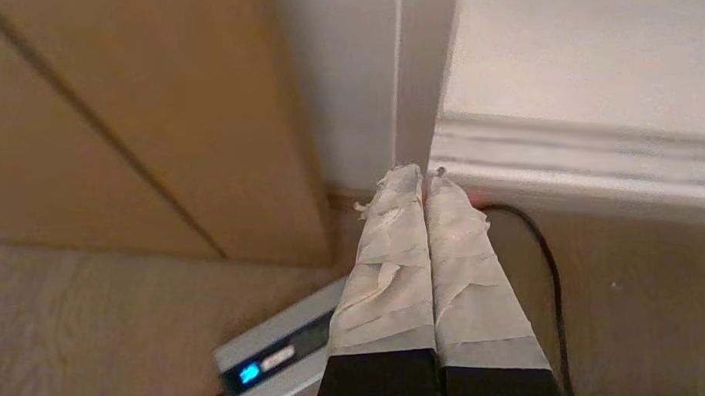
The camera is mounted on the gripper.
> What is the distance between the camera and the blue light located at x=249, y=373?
About 63.1 cm.
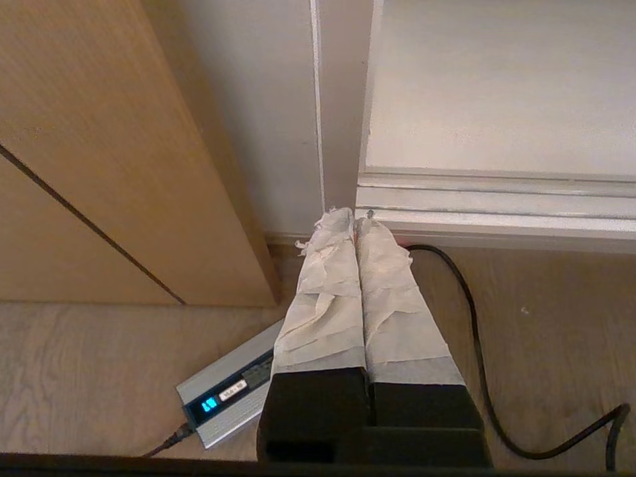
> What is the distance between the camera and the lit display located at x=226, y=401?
About 62.3 cm.
